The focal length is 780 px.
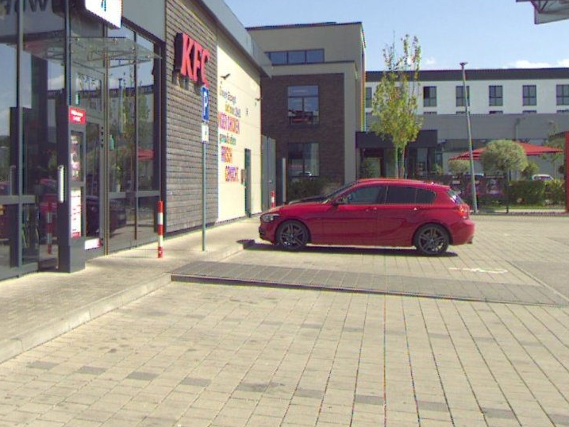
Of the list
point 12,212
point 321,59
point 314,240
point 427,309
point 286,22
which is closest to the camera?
point 427,309

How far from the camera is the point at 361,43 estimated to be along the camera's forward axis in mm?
50021

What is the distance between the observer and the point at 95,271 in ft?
32.4

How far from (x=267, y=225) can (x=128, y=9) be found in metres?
5.12

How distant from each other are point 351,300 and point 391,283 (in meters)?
1.53

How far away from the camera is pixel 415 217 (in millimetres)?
16077

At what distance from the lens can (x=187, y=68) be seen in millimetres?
18013

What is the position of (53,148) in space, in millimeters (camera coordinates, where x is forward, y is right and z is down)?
(10401, -3169, -840)

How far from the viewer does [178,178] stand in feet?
59.1

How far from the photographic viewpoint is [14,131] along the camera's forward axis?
9.67 metres

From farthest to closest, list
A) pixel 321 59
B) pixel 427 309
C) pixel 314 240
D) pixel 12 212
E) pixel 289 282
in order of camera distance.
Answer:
pixel 321 59 > pixel 314 240 > pixel 289 282 > pixel 12 212 > pixel 427 309

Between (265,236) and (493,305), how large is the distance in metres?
8.89

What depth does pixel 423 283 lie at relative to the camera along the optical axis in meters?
11.0

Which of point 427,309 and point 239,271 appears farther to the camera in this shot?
point 239,271

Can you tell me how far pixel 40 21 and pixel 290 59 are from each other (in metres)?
13.8

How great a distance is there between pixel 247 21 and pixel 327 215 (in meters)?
31.6

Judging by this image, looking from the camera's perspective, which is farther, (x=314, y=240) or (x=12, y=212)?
(x=314, y=240)

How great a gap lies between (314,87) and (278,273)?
31.0 metres

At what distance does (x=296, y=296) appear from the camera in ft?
30.9

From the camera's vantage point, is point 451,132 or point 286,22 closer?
point 286,22

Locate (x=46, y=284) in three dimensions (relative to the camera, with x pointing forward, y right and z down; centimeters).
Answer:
(882, -275, 80)

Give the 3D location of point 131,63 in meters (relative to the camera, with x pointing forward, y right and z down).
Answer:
(14.64, -2.93, -2.75)

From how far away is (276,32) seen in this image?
1756 inches
